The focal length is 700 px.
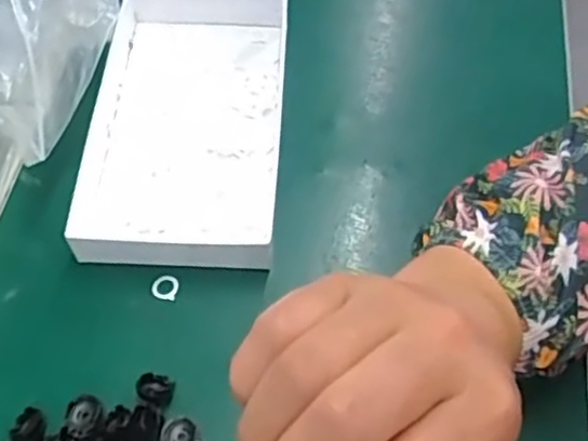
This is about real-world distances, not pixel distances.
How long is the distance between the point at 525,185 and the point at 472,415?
139 millimetres

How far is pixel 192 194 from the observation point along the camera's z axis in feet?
1.231

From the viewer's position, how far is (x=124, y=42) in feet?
1.421

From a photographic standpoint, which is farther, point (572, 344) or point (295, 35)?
point (295, 35)

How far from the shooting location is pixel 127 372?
1.076 feet

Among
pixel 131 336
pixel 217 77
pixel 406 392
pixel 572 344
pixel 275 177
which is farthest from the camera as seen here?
pixel 217 77

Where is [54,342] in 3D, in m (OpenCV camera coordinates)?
(-0.113, 0.057, 0.334)

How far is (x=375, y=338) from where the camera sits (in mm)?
190

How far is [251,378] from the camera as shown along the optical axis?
7.72 inches

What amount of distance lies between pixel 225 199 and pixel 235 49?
0.379 ft

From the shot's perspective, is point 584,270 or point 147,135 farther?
point 147,135

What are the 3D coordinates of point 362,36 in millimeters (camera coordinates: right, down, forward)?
(44, -118, 447)

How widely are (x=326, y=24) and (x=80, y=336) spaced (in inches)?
9.60

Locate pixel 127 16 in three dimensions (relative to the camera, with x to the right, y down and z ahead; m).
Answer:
(-0.104, -0.127, 0.439)

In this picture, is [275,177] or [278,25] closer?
[275,177]

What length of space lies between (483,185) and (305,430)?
0.593ft

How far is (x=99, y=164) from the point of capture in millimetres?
382

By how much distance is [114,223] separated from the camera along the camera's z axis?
363 millimetres

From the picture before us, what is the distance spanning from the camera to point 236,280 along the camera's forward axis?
355 mm

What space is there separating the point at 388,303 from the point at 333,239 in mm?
164

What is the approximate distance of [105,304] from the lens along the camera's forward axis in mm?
345

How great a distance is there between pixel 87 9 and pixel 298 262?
167 mm

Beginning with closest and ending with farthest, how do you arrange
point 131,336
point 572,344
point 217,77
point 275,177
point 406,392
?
point 406,392
point 572,344
point 131,336
point 275,177
point 217,77
